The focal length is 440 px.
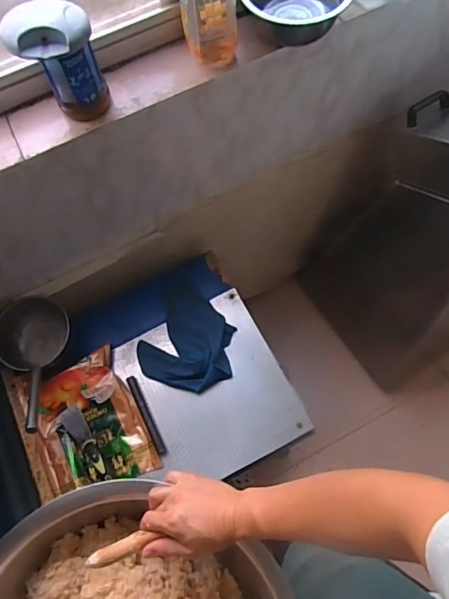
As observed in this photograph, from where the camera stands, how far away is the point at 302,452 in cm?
138.2

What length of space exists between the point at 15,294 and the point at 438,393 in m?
1.239

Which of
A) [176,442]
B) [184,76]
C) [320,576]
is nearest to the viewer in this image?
[320,576]

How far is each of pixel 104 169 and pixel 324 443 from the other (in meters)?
1.051

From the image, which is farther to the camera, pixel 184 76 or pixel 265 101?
pixel 265 101

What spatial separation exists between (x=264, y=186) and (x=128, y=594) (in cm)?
87.9

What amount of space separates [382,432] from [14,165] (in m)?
1.235

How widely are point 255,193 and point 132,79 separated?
432 millimetres

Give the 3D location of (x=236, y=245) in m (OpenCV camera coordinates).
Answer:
(0.034, -0.153, 1.252)

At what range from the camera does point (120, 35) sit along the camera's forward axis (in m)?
0.745

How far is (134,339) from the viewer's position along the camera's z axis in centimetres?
101.8

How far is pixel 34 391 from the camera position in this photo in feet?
2.842

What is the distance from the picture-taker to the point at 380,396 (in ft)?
4.612

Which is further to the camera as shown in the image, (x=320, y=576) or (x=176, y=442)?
(x=176, y=442)

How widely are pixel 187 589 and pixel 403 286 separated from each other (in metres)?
0.990

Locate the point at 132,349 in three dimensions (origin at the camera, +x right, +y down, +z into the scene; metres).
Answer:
(-0.211, 0.115, 1.010)

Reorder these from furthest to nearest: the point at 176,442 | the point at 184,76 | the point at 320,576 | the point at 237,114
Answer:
the point at 176,442 → the point at 237,114 → the point at 184,76 → the point at 320,576

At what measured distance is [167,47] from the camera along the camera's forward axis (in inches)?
30.41

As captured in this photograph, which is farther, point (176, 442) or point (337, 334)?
point (337, 334)

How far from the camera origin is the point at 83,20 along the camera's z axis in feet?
2.038

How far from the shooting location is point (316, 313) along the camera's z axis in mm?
1480

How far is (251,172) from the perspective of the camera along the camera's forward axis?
3.356ft

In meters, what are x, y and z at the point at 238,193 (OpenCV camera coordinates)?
(0.035, -0.257, 1.068)
